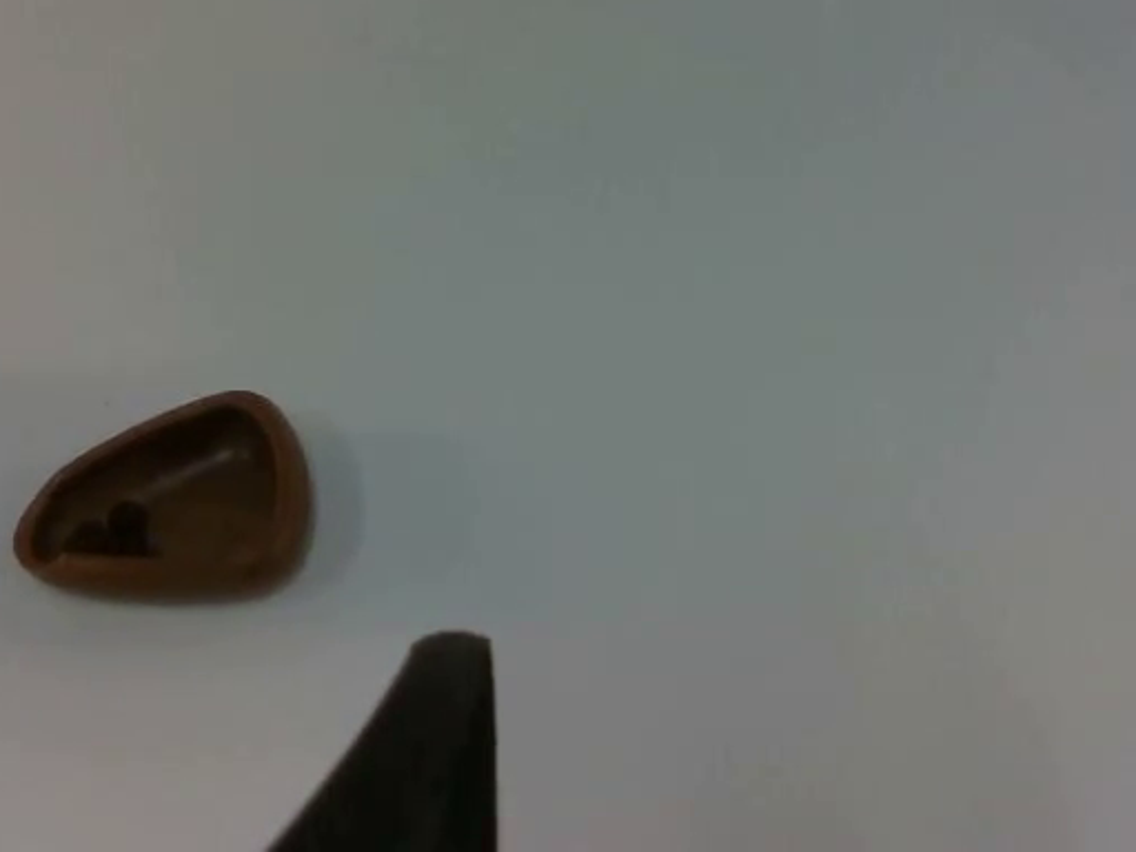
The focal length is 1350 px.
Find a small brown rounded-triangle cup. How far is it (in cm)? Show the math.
Position in the image: (189, 506)
Edges: (22, 565), (306, 471)
Apparent size = sqrt((306 - 22)^2 + (565 - 471)^2) = 299 px
Actual size ≈ 9.3 cm
Distance from the camera = focal length * actual size / apparent size = 1350 * 9.3 / 299 = 42.0 cm
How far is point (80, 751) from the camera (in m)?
0.411
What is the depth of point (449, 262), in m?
0.535
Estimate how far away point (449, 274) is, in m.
0.531
